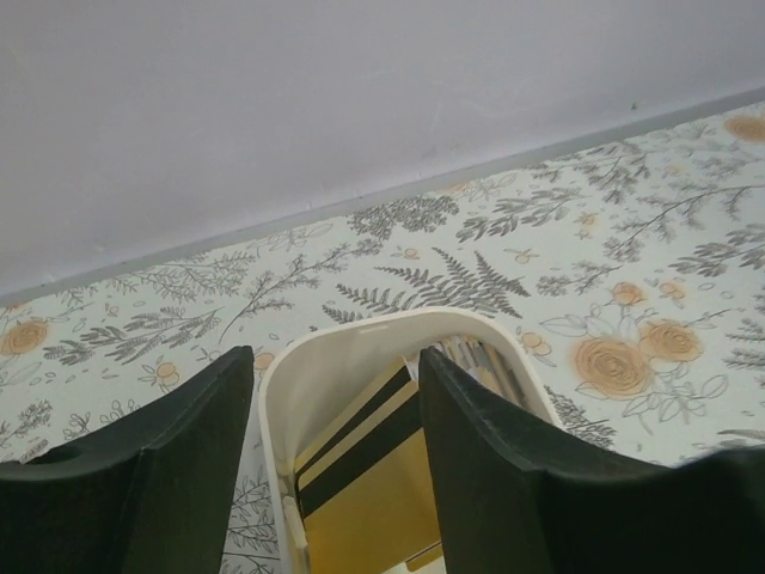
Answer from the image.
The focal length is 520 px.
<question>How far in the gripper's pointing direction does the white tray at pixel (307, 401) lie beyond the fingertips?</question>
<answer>about 31 millimetres</answer>
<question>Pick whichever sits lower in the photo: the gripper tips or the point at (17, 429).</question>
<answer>the point at (17, 429)</answer>
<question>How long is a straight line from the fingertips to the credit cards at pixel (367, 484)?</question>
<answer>about 68 millimetres</answer>
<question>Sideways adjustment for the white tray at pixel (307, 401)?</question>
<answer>left 15 millimetres</answer>
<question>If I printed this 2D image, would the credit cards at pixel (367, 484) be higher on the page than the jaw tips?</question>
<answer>no</answer>
